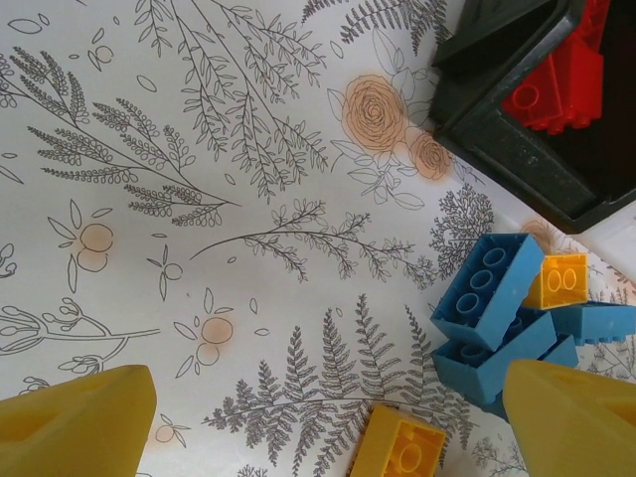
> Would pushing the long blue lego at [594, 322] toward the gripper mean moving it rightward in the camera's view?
no
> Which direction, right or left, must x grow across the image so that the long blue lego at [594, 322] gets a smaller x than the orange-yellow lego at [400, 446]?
left
